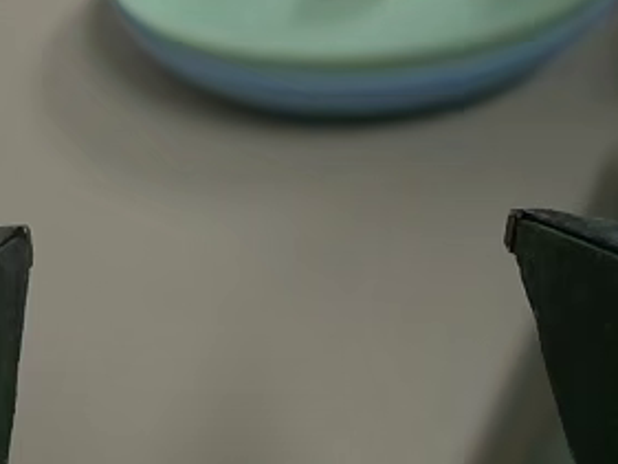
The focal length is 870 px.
Which sits closer to the camera, the spot at pixel <513, 5> or the spot at pixel <443, 64>, in this frame? Reply in plain English. -> The spot at pixel <443, 64> is in front.
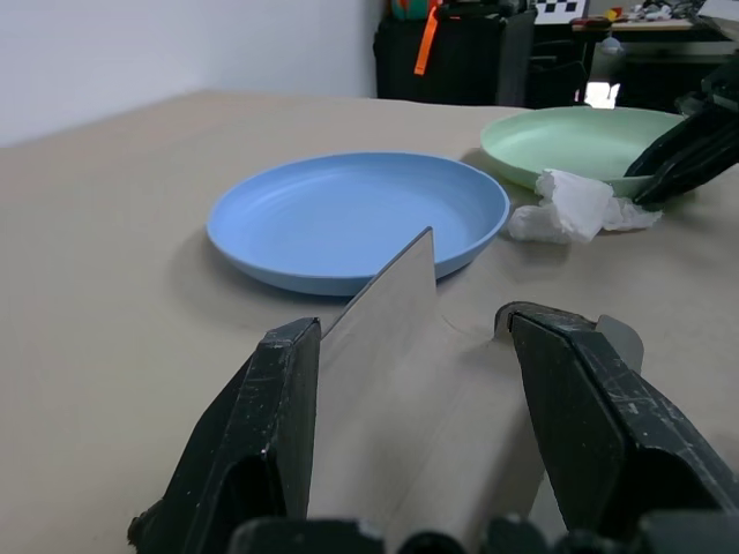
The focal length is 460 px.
Which sits closer to the camera, the spot at pixel <479, 314> or the spot at pixel <538, 327>, in this frame? Reply in plain English. -> The spot at pixel <538, 327> is in front.
